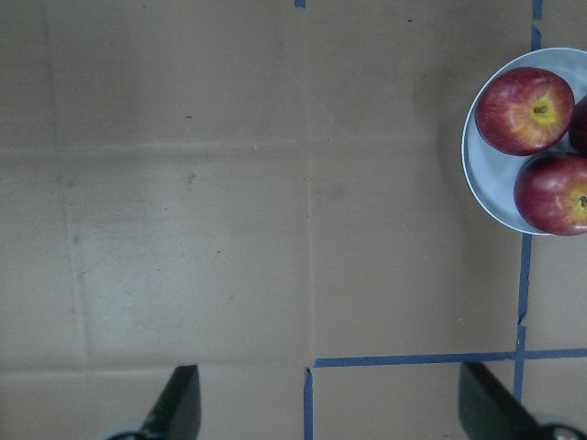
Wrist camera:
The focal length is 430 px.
Should a person facing the camera turn left to look at the apple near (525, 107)? yes
When the apple is dragged toward the photo's centre, which side of it trails, right or left? right
